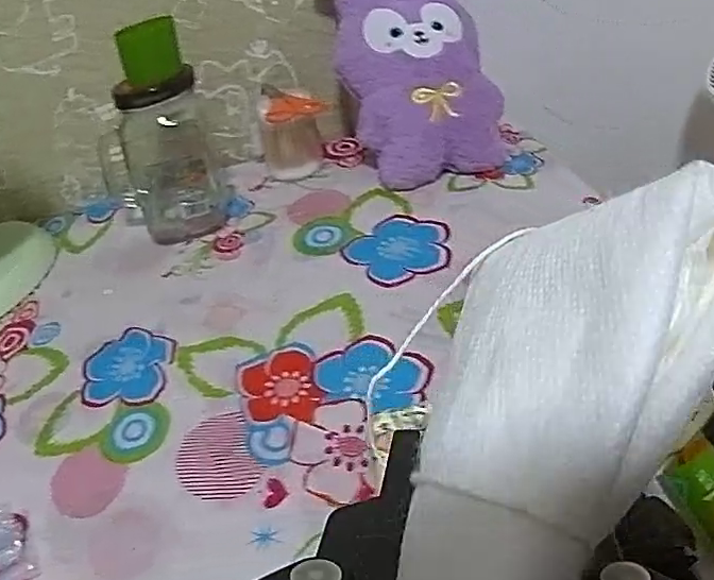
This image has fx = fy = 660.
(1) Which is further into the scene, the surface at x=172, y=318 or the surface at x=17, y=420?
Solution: surface at x=172, y=318
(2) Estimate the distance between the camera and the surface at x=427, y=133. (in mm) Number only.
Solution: 550
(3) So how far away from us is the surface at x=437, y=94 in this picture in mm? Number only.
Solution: 549
